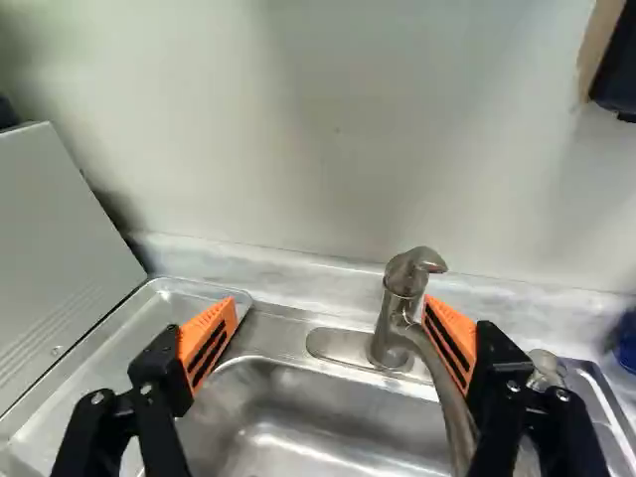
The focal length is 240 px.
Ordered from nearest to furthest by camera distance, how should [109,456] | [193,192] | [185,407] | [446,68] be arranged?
[109,456] → [185,407] → [446,68] → [193,192]

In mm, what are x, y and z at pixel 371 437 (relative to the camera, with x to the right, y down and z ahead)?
(76, 324, 404)

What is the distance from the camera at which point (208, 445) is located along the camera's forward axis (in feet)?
1.169

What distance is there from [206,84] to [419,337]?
1.241 ft

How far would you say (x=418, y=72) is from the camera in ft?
0.786

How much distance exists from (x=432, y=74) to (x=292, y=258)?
1.044 ft

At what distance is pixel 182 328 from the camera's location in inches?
5.35

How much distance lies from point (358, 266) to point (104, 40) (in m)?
0.462

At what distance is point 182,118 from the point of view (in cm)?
32.9

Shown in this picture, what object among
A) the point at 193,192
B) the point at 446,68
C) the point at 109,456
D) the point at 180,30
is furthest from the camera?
the point at 193,192

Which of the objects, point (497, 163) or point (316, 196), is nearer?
point (497, 163)

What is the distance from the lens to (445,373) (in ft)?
0.497

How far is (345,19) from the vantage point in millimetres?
227

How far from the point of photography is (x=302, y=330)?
16.41 inches

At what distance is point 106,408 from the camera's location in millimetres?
98

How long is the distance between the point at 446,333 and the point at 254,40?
0.335 meters

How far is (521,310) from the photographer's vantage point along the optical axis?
0.360 m

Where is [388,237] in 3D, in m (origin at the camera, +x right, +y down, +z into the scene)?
(0.095, -0.018, 0.368)

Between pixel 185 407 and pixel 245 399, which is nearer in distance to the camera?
pixel 185 407

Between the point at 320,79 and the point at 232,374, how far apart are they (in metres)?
0.429

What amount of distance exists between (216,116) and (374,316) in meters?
0.396

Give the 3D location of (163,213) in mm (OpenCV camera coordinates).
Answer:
(-311, -68, 452)

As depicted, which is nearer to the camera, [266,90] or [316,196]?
[266,90]
